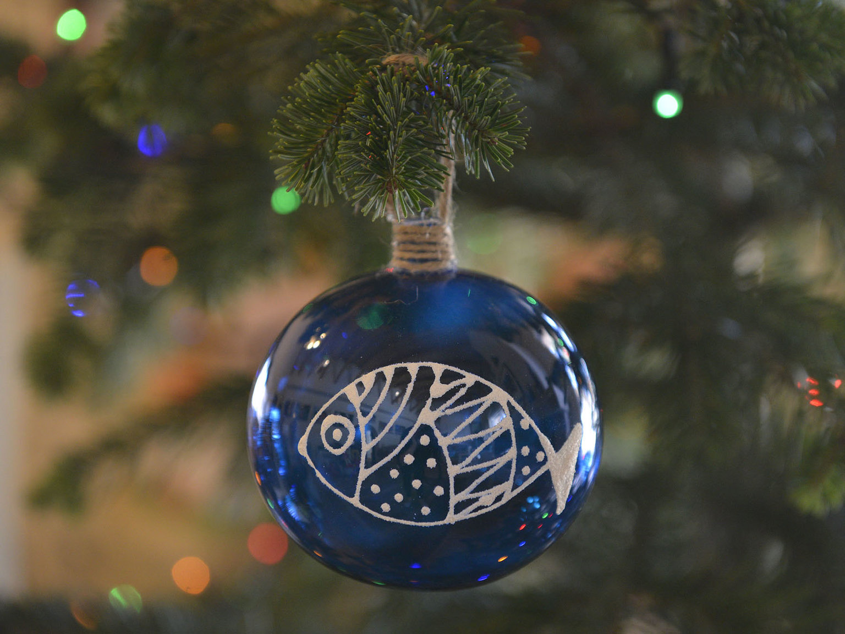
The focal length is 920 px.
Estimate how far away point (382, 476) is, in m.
0.212
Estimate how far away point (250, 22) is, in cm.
28.5
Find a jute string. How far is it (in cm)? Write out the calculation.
Location: (426, 231)
Edges: (412, 53), (427, 271)
Apparent size = sqrt((427 - 412)**2 + (271 - 53)**2) = 219 px
True size ~ 5.6 cm
Distance from the camera = focal length * true size / apparent size = 920 * 5.6 / 219 = 23.5 cm
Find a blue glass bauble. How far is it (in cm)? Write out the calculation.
Location: (423, 427)
Edges: (248, 425), (601, 433)
Apparent size = sqrt((601 - 248)**2 + (433 - 425)**2) = 353 px
True size ~ 8.3 cm
Distance from the camera = focal length * true size / apparent size = 920 * 8.3 / 353 = 21.6 cm
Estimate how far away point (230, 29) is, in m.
0.283
